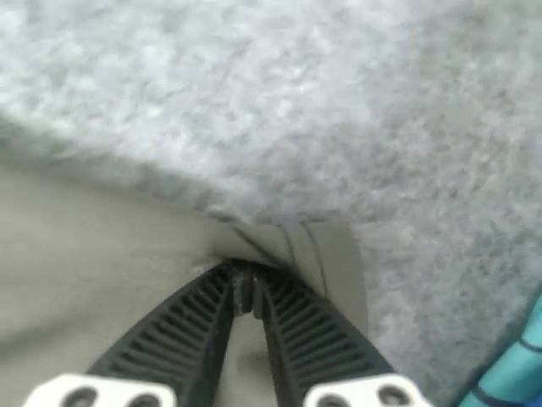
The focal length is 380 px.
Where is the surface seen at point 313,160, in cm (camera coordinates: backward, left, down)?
(-11.6, -1.0, -1.3)

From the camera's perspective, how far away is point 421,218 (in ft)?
0.405

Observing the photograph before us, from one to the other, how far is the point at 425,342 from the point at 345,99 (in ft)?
0.292

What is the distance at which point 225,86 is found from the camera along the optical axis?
11.0 centimetres

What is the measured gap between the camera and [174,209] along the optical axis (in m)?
0.116

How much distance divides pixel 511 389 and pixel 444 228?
0.187 feet

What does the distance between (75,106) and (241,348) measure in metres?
0.090

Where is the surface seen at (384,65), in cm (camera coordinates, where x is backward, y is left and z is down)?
(-11.0, -3.0, -4.0)

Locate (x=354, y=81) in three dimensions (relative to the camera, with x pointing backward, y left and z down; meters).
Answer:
(-0.111, -0.022, -0.035)

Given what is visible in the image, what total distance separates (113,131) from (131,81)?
0.015m

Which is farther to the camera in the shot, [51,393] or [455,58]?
[455,58]

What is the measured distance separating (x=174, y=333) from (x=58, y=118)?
0.229ft

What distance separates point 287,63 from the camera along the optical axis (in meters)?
0.109

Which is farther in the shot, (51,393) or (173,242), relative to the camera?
(173,242)

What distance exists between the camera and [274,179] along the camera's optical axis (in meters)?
0.117

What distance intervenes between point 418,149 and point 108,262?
0.331ft

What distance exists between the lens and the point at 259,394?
13.1 cm

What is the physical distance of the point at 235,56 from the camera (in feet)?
0.353

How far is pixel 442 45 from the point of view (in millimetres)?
110

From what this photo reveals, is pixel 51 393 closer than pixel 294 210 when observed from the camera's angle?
Yes

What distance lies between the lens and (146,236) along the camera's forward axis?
0.378 ft
